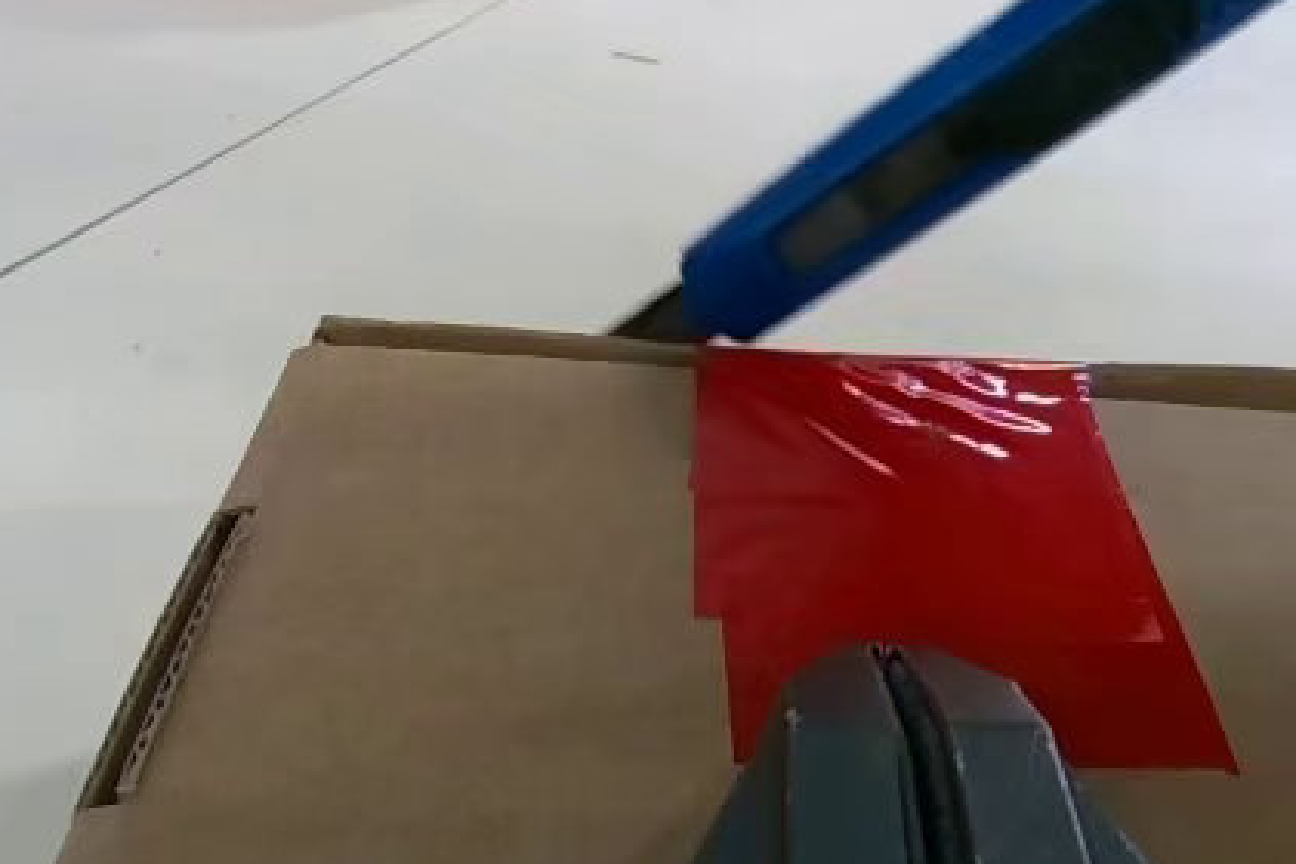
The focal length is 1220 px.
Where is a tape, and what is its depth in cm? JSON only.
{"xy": [936, 532], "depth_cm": 12.1}
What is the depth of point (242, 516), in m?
0.118
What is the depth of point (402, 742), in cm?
10.1
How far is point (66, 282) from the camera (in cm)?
23.0
